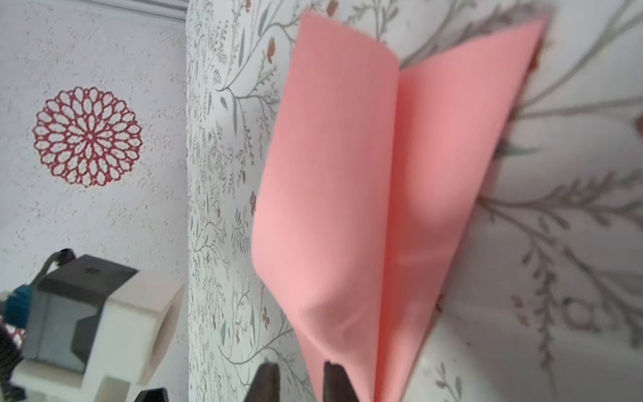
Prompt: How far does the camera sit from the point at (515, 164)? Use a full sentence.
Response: Judging by eye, the point at (515, 164) is 3.3 inches from the camera.

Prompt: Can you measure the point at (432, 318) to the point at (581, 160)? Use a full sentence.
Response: A straight line from the point at (432, 318) to the point at (581, 160) would be 2.3 inches long.

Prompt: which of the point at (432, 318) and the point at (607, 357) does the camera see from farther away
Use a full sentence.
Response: Of the point at (432, 318) and the point at (607, 357), the more remote from the camera is the point at (432, 318).

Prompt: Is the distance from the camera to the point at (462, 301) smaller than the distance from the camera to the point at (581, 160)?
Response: no

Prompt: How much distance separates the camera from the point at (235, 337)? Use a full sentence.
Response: In this image, the depth of the point at (235, 337) is roughly 12.5 inches.

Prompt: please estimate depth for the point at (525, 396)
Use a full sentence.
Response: The camera is separated from the point at (525, 396) by 3.3 inches.

